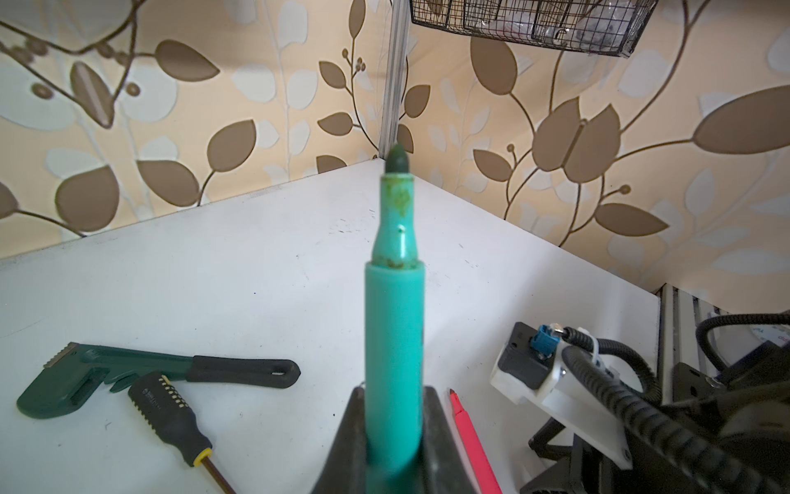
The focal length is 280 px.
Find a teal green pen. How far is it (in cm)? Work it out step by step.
Position in the image: (388, 283)
Edge pixels: (365, 319), (423, 319)
Apparent size = 423 - 365 = 58 px
Actual size ≈ 1.3 cm
Depth = focal length × actual size / apparent size = 280 × 1.3 / 58 = 6.3 cm
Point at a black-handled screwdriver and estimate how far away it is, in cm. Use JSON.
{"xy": [160, 404], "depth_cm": 23.2}
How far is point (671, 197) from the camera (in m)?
0.482
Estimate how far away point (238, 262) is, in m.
0.410
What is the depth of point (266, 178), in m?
0.612
